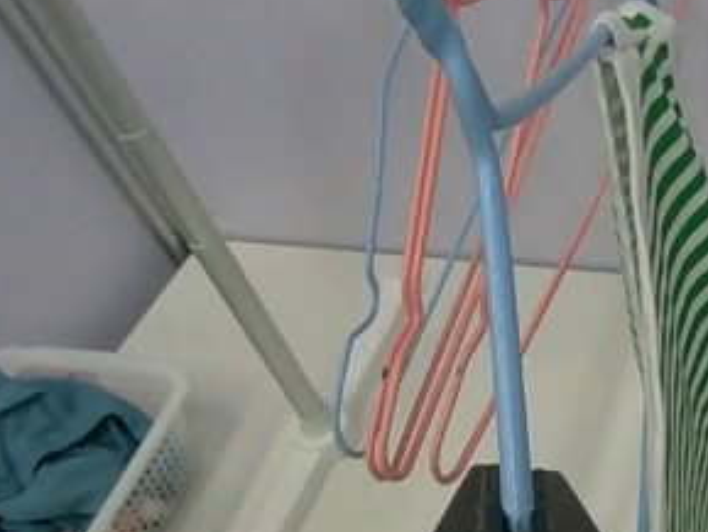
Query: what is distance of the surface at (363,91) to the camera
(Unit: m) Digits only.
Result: 0.889
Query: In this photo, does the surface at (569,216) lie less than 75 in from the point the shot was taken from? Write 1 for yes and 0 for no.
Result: 1
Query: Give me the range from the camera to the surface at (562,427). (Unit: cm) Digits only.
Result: 79.1
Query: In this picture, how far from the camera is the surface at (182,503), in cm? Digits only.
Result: 89.4
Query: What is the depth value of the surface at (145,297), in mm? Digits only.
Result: 1189
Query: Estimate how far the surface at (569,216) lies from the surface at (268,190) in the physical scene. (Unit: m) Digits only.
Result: 0.345
